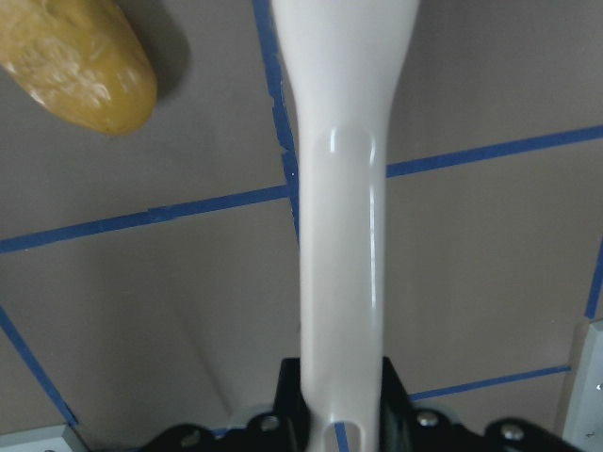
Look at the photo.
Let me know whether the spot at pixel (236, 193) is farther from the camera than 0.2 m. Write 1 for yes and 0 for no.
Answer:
1
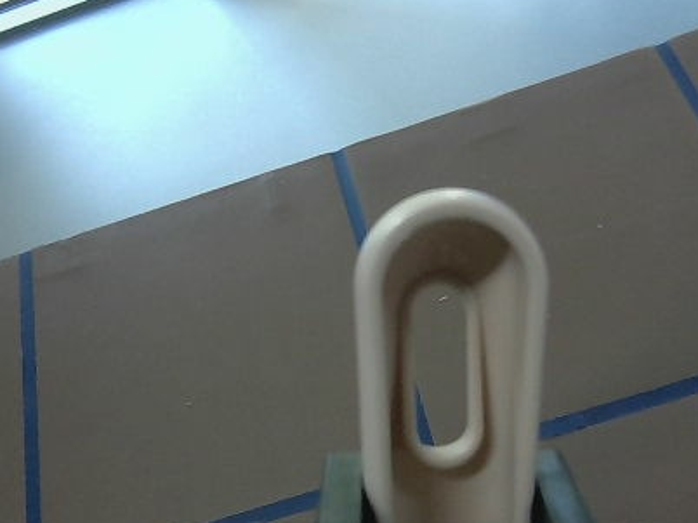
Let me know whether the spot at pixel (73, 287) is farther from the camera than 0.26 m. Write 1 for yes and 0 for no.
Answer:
1
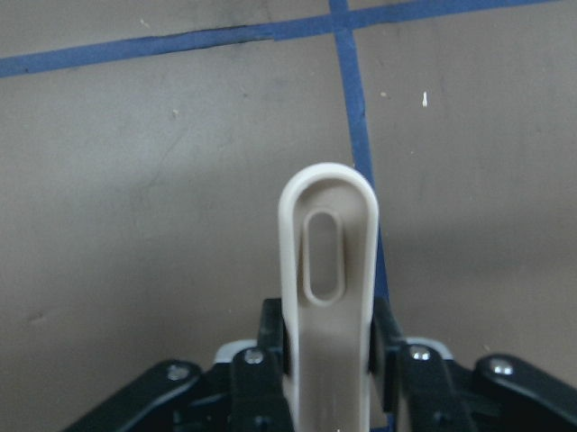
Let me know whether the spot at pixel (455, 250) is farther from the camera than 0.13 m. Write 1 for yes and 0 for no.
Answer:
1
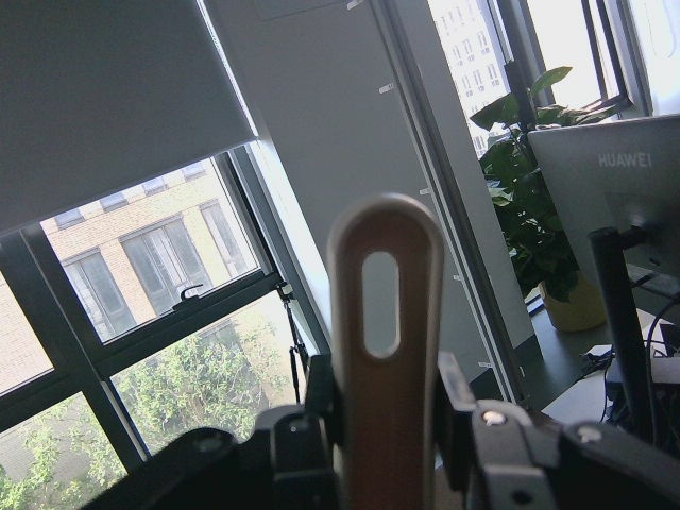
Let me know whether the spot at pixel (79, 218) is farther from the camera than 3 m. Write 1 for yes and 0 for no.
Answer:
0
